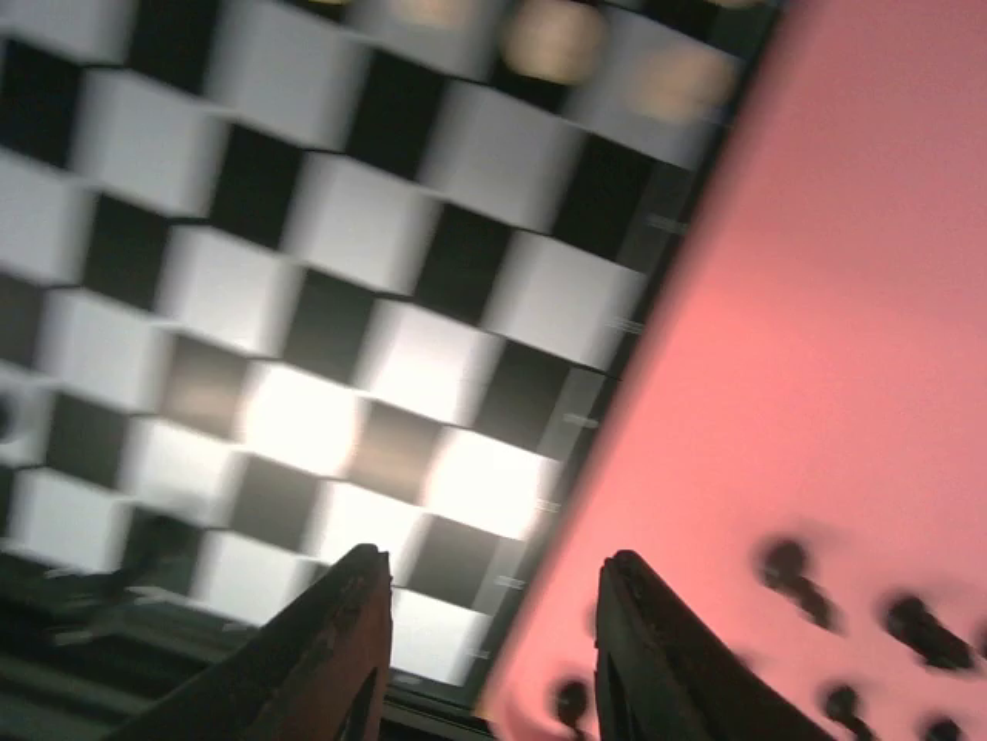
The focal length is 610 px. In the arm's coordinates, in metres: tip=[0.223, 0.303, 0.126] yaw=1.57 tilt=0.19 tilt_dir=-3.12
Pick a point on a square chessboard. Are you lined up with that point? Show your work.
Square chessboard: pixel (330, 261)
Spot straight below the gripper: (504, 398)
Gap right in the picture ≈ -0.051 m
Gap up in the picture ≈ 0.042 m
Picture right, in the arm's axes = (cos(yaw), sin(yaw)) = (cos(1.57), sin(1.57)) = (0.001, 1.000)
Picture up, in the arm's axes = (-sin(yaw), cos(yaw)) = (-1.000, 0.001)
Move = gap right · picture right + gap up · picture up = -0.051 · (0.001, 1.000) + 0.042 · (-1.000, 0.001) = (-0.042, -0.051) m
Goal = tip + move = (0.223, 0.303) + (-0.042, -0.051) = (0.181, 0.252) m
Distance to move = √((-0.042)² + (-0.051)²) = 0.066 m
Lined up (within 0.02 m)? 0.066 ≥ 0.02, so no
